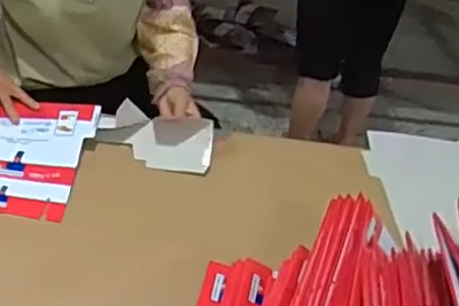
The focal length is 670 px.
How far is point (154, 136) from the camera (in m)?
1.198
